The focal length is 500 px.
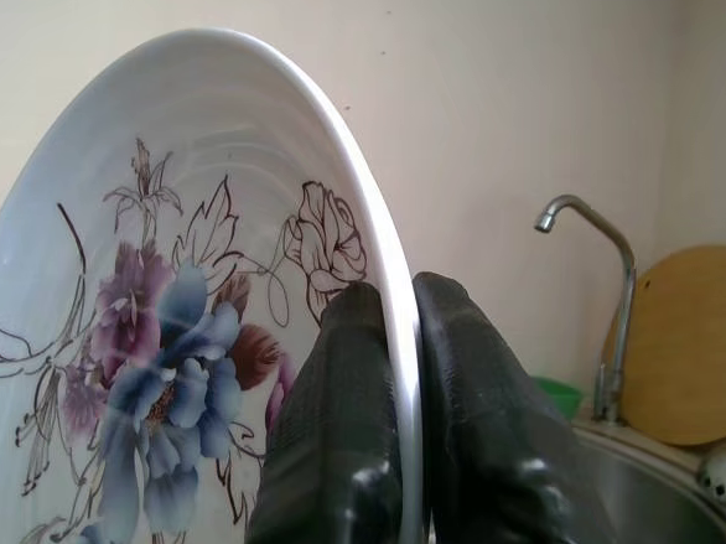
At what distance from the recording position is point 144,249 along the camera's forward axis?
6.74 inches

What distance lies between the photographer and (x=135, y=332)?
0.533 ft

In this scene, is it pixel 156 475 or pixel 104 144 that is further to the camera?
pixel 104 144

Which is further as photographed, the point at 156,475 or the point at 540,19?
the point at 540,19

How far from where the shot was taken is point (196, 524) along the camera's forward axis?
0.127 metres

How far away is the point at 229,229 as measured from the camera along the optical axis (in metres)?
0.145

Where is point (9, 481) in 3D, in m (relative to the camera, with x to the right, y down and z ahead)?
(-0.128, 0.076, 0.180)

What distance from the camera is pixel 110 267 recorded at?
0.183 meters

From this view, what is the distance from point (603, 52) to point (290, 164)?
94.3cm

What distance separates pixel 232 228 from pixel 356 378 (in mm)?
93

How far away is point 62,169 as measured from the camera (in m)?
0.183

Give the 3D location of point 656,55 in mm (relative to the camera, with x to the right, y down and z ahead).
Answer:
(522, -387, 893)

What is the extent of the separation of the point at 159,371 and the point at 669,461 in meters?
0.680

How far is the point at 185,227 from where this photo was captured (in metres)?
0.159

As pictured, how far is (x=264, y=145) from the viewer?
13.4 centimetres

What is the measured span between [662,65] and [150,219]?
1.008 meters

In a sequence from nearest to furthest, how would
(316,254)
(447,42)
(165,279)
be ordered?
(316,254), (165,279), (447,42)

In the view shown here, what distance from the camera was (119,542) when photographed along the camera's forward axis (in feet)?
0.470

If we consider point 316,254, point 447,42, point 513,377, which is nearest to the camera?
point 513,377

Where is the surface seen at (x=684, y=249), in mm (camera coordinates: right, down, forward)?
(515, -36, 808)

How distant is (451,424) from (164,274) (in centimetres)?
12.6

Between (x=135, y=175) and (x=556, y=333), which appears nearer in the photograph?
(x=135, y=175)

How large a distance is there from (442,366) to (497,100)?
871 mm
